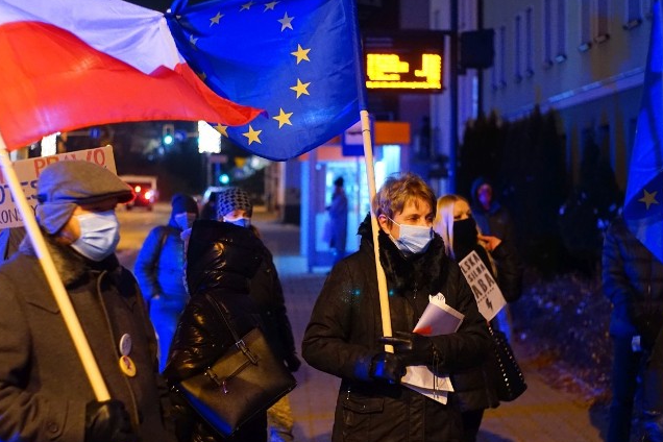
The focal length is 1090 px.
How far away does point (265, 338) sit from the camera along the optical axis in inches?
181

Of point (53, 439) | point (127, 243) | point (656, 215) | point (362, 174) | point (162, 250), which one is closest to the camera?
point (53, 439)

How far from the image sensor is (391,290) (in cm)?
438

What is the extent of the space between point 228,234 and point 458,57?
11.5m

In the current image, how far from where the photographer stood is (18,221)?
5.44 meters

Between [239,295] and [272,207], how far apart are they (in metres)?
74.4

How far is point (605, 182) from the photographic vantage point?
55.0 ft

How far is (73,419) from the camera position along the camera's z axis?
3.16 m

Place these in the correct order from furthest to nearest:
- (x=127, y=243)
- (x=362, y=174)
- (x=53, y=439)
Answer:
1. (x=127, y=243)
2. (x=362, y=174)
3. (x=53, y=439)

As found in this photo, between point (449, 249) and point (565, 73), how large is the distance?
1805 centimetres

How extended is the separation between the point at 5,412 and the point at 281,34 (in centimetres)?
278

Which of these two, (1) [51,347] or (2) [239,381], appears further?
(2) [239,381]

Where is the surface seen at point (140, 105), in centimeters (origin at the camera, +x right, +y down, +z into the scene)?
(-82, -49, 465)

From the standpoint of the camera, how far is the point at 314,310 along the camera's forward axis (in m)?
4.47

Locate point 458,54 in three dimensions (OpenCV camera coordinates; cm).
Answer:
(184, -242, 1600)

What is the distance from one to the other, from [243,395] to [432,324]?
824 millimetres

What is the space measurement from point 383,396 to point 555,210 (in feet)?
53.5

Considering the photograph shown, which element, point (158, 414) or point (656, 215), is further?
point (656, 215)

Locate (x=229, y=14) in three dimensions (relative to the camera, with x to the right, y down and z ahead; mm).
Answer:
(-498, -1015, 5344)

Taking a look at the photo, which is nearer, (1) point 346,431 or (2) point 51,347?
(2) point 51,347

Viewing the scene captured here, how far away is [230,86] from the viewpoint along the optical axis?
528 centimetres

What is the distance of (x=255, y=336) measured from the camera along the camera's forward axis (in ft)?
14.9

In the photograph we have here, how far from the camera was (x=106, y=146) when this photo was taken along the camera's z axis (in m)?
5.07
